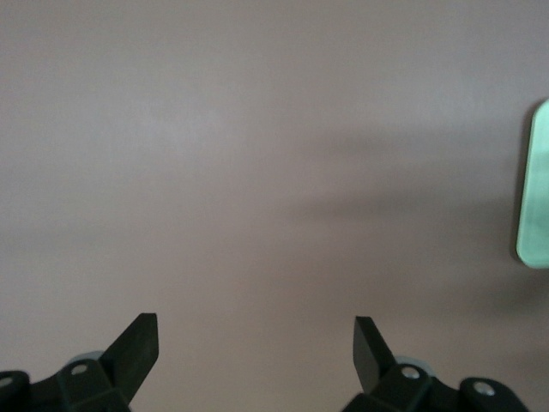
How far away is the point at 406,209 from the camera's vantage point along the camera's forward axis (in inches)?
20.74

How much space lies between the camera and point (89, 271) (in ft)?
1.762

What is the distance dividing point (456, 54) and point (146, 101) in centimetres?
45.9

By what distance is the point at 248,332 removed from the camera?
56.3cm

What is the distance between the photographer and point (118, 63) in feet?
1.553

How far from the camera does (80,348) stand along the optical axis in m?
0.565

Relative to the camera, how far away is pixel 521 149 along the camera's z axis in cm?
51.1

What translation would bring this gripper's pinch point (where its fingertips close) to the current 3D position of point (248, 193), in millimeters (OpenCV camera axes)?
(-34, -87, 352)

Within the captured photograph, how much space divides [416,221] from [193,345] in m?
0.425

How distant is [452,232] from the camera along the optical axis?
536 millimetres

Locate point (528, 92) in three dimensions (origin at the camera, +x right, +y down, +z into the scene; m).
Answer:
(0.376, -0.176, 0.493)

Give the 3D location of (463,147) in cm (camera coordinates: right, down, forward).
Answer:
(28.7, -9.6, 50.8)

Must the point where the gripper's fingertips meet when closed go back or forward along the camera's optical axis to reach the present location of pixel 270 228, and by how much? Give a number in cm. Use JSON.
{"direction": "forward", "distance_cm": 36.4}

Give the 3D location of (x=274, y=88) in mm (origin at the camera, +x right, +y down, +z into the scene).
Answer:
(-5, -177, 485)

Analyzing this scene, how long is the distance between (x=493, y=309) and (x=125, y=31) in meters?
0.729

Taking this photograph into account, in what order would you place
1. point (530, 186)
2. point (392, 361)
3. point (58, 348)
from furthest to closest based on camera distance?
point (58, 348) > point (530, 186) > point (392, 361)

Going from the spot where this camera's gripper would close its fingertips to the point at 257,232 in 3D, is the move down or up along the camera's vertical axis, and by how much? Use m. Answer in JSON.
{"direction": "up", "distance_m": 0.027}

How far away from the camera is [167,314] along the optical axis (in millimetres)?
554

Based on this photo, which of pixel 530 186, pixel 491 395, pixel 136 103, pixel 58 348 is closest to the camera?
pixel 491 395

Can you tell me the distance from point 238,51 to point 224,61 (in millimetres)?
24

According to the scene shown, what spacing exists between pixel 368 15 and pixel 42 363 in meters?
0.767

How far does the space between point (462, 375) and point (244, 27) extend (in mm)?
681

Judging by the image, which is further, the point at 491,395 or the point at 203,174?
the point at 203,174

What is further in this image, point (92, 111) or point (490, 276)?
point (490, 276)

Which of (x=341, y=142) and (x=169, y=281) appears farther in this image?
(x=169, y=281)

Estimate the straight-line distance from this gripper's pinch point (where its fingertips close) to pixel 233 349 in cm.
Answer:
44.7

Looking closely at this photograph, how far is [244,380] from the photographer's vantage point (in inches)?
22.93
